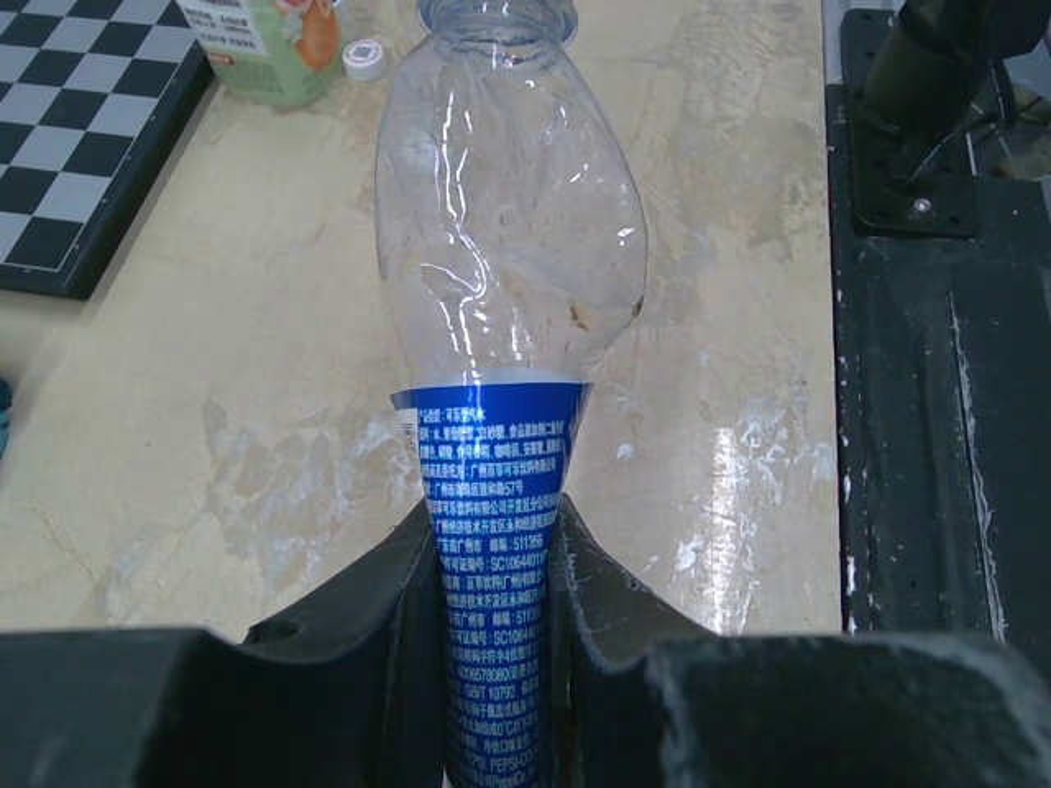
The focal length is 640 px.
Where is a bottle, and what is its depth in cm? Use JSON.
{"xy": [513, 229], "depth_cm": 10.4}
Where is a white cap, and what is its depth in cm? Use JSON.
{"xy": [363, 56], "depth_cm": 45.8}
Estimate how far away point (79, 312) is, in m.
0.377
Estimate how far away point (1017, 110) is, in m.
0.412
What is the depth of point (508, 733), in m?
0.099
